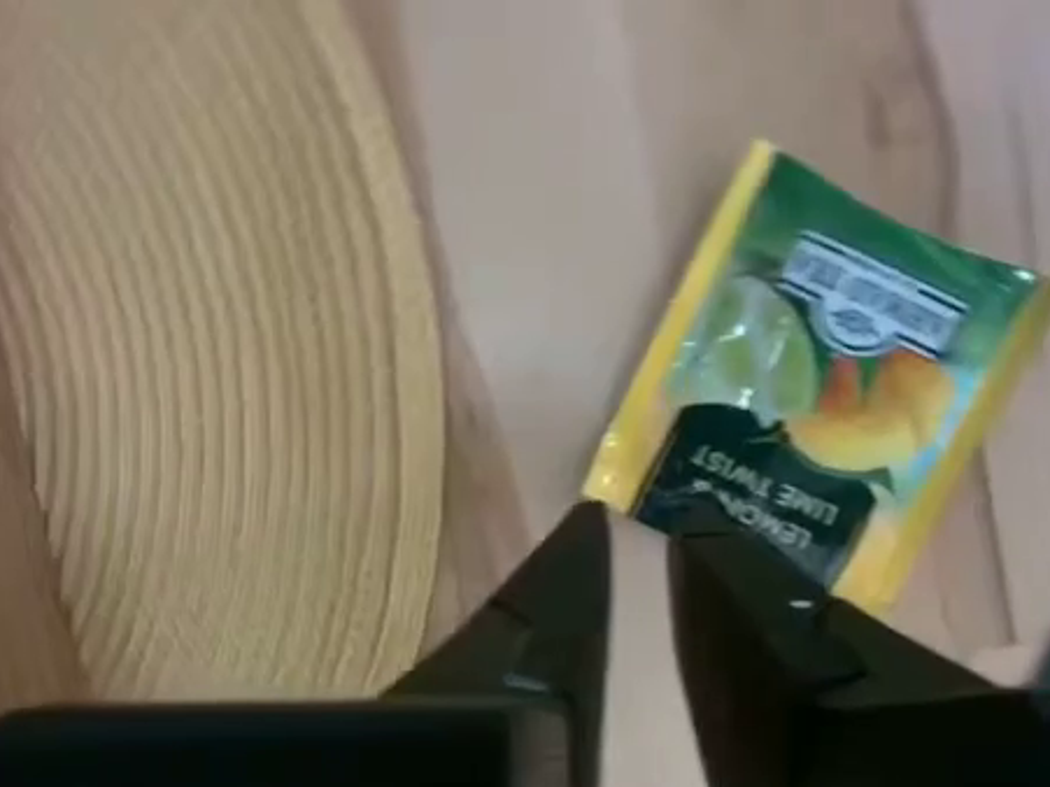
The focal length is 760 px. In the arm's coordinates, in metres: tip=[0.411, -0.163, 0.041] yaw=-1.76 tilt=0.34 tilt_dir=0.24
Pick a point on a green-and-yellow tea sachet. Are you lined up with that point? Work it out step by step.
Green-and-yellow tea sachet: at (848, 336)
Where the gripper would land: (663, 495)
Error right in the picture ≈ 0.036 m
Error up in the picture ≈ 0.031 m
Picture right, in the arm's axes = (cos(yaw), sin(yaw)) = (cos(-1.76), sin(-1.76)) = (-0.188, -0.982)
Picture up, in the arm's axes = (-sin(yaw), cos(yaw)) = (0.982, -0.188)
Move = error right · picture right + error up · picture up = 0.036 · (-0.188, -0.982) + 0.031 · (0.982, -0.188) = (0.024, -0.041) m
Target = tip + move = (0.411, -0.163) + (0.024, -0.041) = (0.435, -0.204) m
Length of the move = √(0.024² + (-0.041)²) = 0.048 m
Lined up (within 0.02 m)? 0.048 ≥ 0.02, so no
